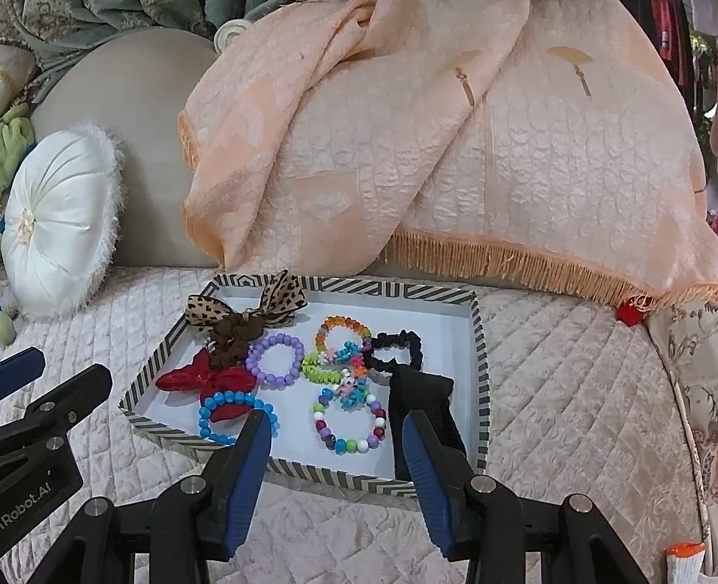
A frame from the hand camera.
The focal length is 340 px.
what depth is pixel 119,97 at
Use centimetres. about 43.6cm
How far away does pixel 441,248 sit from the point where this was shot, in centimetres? about 40.8cm
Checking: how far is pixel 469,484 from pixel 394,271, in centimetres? about 39.1cm
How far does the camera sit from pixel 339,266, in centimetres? about 44.8cm
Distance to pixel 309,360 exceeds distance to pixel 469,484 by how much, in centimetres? about 25.9cm
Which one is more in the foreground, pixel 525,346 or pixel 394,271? pixel 525,346
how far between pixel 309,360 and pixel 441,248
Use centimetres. about 20.8cm
